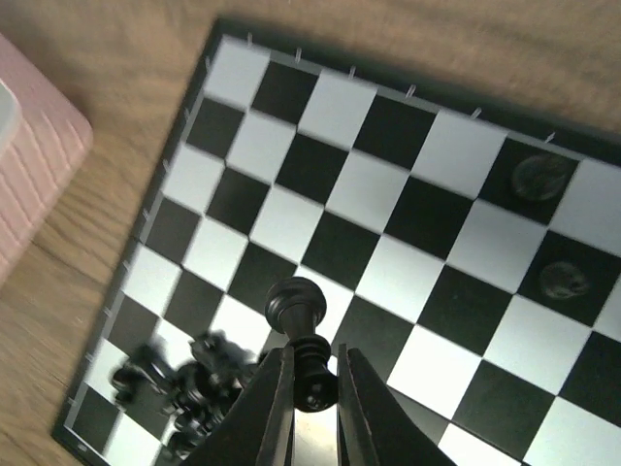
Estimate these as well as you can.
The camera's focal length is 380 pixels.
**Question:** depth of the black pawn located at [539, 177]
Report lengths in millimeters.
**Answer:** Looks like 156 mm.

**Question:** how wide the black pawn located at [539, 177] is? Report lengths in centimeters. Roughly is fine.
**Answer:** It measures about 2 cm.

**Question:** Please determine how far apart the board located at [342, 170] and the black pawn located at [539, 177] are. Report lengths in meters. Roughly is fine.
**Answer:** About 0.09 m apart.

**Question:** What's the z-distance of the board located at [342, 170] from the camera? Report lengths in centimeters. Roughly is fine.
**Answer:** The camera is 19 cm from the board located at [342, 170].

